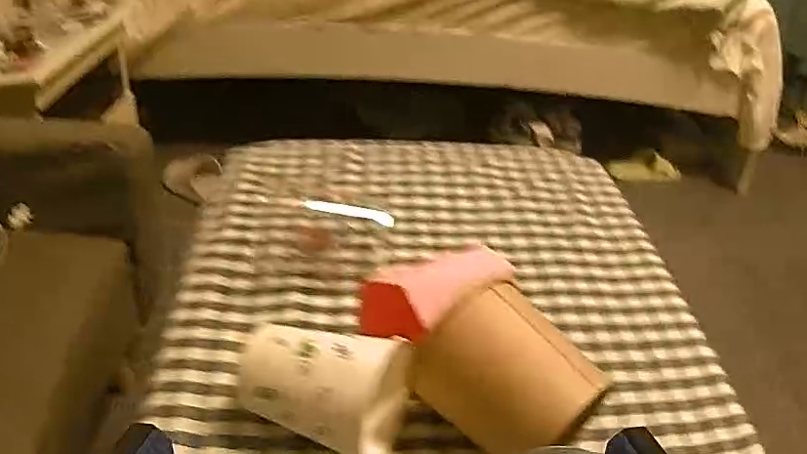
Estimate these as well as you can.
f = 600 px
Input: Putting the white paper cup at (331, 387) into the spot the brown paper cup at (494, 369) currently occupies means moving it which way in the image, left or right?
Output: right
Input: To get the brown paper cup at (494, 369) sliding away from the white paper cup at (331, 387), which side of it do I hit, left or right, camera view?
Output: left
